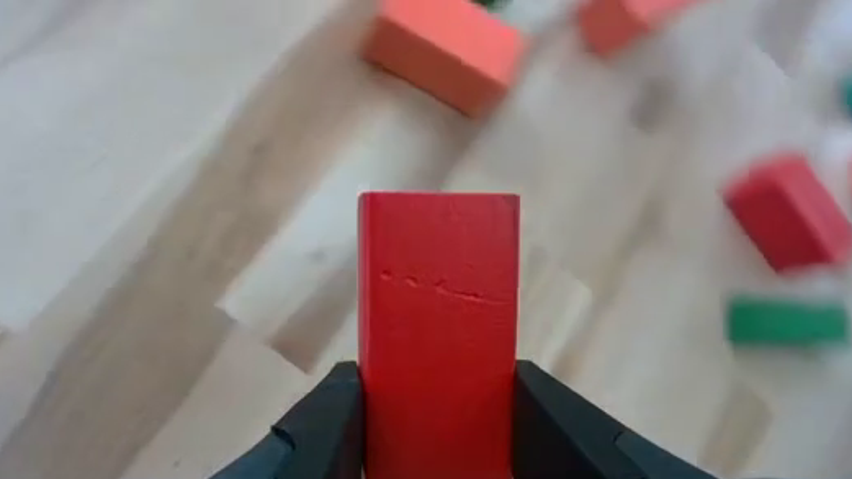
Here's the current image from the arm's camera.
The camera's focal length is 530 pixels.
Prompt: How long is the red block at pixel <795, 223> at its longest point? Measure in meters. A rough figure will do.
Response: Somewhere around 0.06 m.

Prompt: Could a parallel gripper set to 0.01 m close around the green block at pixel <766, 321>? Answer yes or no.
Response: no

